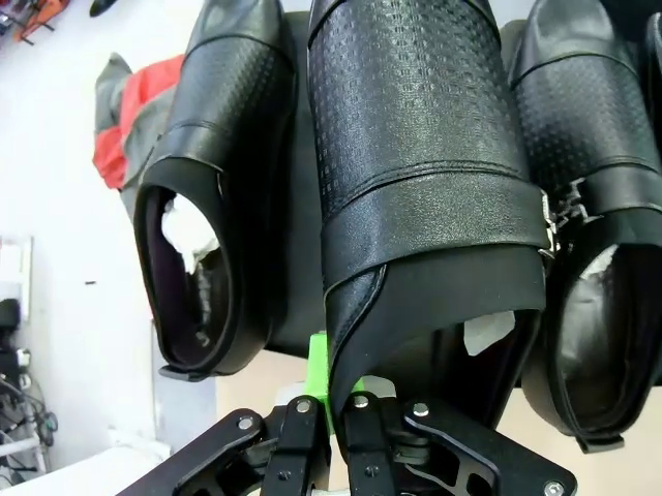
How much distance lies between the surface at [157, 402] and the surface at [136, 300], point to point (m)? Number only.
0.460
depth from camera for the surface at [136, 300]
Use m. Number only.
1.491
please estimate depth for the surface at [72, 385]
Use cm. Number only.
158.2
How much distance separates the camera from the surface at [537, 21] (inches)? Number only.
6.7
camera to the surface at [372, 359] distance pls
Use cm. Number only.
10.0
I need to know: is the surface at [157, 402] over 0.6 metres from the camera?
yes
